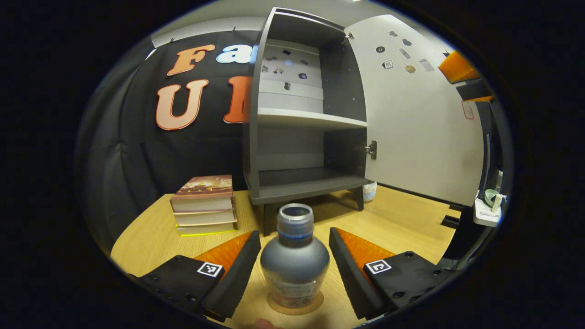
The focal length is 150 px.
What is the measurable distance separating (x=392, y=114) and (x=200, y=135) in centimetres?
78.6

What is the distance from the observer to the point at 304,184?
1.348 feet

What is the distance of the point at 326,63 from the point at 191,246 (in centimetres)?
99.2

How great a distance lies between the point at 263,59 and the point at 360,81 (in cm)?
45.8

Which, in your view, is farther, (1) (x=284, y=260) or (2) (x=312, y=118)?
(2) (x=312, y=118)

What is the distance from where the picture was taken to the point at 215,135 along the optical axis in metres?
0.630

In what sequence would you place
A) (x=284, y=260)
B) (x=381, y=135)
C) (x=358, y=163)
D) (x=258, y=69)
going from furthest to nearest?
(x=358, y=163)
(x=381, y=135)
(x=258, y=69)
(x=284, y=260)

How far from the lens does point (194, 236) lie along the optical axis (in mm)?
298

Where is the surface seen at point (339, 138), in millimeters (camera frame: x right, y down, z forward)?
(193, -127, 545)

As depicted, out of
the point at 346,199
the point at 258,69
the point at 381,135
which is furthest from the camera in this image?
the point at 346,199

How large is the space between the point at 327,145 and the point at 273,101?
32.3 centimetres

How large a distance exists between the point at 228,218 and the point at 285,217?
1.058 ft

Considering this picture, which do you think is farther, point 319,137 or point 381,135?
point 319,137

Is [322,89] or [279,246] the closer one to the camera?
[279,246]

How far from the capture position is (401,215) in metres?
0.390

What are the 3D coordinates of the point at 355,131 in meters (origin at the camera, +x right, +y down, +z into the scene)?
(0.226, -0.137, 0.462)

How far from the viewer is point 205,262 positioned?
6.7cm

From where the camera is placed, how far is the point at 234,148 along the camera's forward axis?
26.51 inches

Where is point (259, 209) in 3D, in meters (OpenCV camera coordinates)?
(-0.115, 0.182, 0.508)

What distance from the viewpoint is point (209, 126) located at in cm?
61.1

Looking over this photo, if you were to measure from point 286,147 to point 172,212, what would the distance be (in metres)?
0.563

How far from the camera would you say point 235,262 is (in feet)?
0.260

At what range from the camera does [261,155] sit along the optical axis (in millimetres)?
575
